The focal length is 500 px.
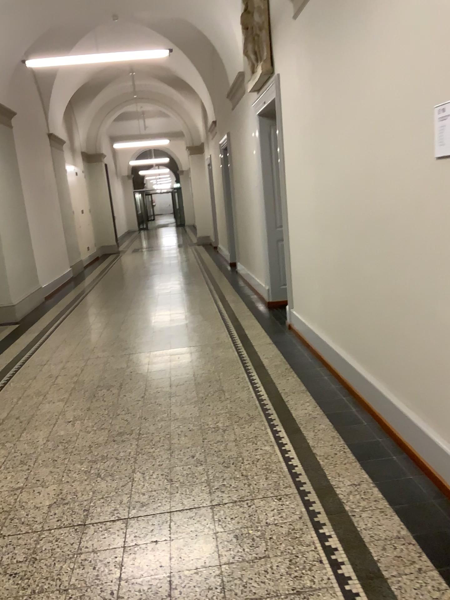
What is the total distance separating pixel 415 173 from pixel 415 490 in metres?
1.49

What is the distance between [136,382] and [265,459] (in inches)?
63.4

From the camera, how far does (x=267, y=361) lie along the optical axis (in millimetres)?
4215

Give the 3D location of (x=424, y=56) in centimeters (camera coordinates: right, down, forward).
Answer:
(87, -104, 218)

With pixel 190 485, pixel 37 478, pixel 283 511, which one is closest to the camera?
pixel 283 511

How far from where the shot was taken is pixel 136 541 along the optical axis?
2.16 meters

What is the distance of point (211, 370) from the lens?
4.14 m

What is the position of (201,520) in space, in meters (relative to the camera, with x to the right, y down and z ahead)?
(-0.10, 1.02, 2.26)

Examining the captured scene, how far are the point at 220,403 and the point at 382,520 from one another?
1554 millimetres

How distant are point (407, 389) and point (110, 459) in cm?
172

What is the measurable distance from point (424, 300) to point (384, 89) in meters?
1.12

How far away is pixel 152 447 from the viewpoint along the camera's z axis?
2.97m

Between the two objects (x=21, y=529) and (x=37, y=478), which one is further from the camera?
(x=37, y=478)

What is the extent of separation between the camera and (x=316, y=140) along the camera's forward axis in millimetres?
3910

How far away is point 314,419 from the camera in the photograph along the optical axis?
10.3 feet

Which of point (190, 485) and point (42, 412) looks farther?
point (42, 412)

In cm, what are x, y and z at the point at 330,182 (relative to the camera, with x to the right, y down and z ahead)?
(78, -81, 368)

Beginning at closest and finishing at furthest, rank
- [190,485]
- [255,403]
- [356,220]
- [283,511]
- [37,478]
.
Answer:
[283,511]
[190,485]
[37,478]
[356,220]
[255,403]

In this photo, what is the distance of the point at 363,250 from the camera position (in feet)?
10.4

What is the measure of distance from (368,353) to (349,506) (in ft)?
4.00

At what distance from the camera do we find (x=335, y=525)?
214cm

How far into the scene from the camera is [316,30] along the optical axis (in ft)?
11.9
